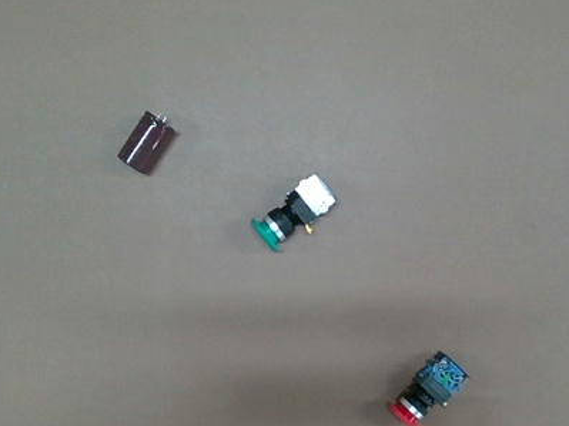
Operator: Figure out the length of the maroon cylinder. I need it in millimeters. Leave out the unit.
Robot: 56
